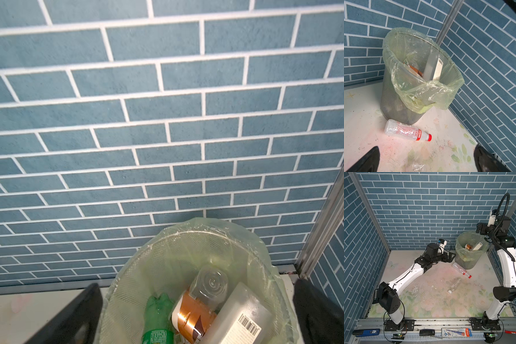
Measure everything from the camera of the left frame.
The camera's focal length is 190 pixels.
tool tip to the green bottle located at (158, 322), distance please ~316 mm
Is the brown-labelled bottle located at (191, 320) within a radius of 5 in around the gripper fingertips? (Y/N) N
